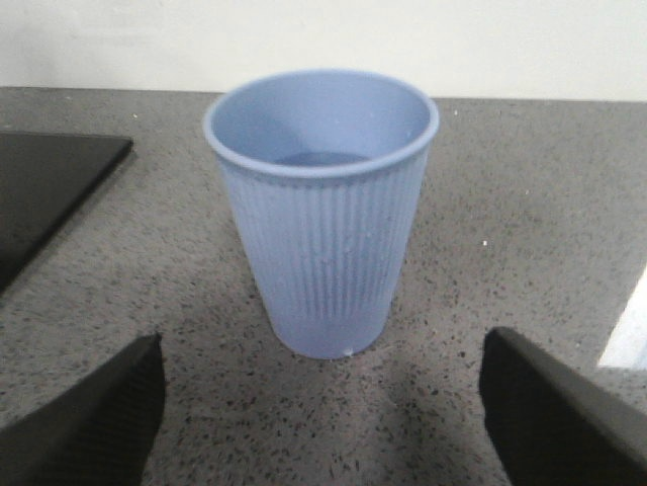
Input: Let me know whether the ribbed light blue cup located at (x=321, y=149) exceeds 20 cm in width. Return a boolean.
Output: false
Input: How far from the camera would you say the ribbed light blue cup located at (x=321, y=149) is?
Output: about 0.21 m
